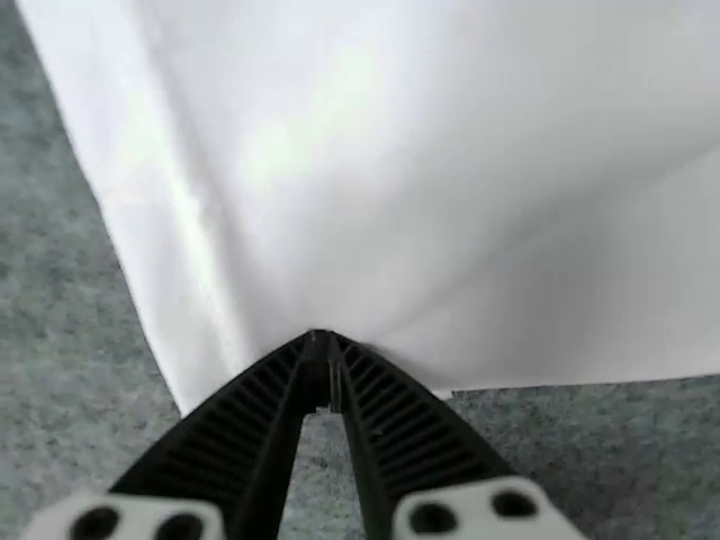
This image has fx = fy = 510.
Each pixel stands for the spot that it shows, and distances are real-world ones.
Going straight from point x=428, y=83 to point x=108, y=425 covers 0.115m.
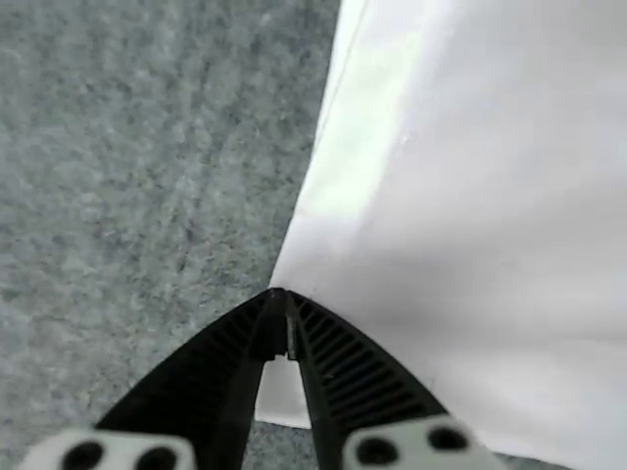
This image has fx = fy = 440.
Going straight from point x=605, y=400 to point x=24, y=386 covers 0.173m.
